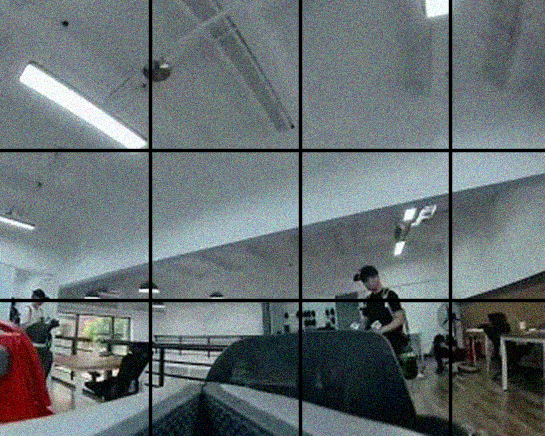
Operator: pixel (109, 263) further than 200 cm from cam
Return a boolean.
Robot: true
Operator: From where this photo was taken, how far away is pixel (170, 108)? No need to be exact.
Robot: roughly 271 cm
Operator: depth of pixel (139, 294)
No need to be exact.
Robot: roughly 446 cm
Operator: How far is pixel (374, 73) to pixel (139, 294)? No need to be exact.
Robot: roughly 528 cm
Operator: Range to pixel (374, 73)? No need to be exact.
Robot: roughly 263 cm
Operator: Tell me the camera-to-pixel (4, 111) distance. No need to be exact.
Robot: roughly 191 cm
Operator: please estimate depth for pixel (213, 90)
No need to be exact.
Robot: roughly 262 cm
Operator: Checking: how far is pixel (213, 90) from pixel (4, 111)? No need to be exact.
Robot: roughly 265 cm
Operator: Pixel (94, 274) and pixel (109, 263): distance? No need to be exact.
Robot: roughly 49 cm
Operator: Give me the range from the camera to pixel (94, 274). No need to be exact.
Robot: roughly 362 cm
